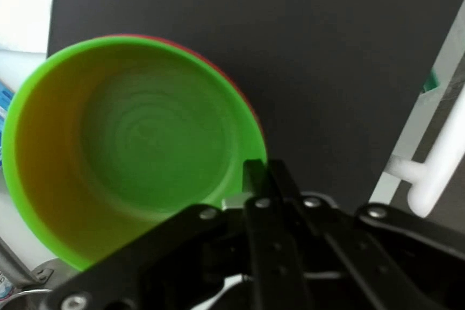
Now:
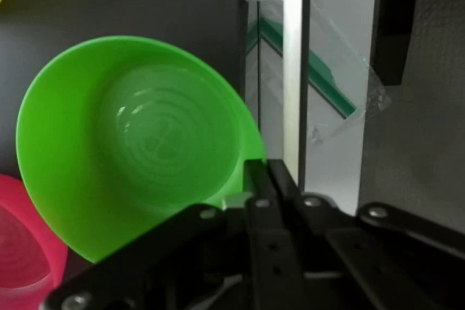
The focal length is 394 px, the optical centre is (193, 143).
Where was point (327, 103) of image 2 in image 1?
hidden
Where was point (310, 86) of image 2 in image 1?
hidden
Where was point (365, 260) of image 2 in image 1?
on the gripper
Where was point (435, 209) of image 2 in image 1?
hidden
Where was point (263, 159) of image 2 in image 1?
on the gripper
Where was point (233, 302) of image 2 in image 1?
on the gripper
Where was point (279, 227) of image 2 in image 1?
on the gripper
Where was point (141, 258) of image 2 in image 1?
on the gripper
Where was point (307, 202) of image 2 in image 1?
on the gripper
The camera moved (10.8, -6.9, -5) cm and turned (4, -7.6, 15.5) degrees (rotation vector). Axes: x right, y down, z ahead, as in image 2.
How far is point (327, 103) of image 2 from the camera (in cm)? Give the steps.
Same point in image 1: hidden, so can't triangulate
Depth ≈ 43.9 cm
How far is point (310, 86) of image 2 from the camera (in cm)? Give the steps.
Same point in image 1: hidden, so can't triangulate
Depth ≈ 43.6 cm
